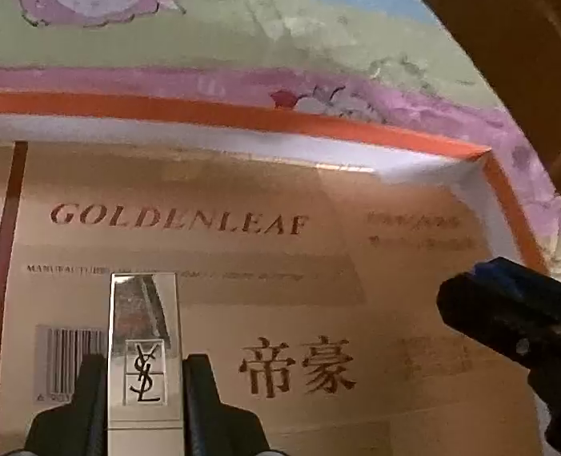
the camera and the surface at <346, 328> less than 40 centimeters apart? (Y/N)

Y

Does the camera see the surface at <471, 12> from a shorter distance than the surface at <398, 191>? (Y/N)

N

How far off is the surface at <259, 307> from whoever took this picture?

19.6 centimeters

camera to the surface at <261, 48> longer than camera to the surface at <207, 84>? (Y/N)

Y

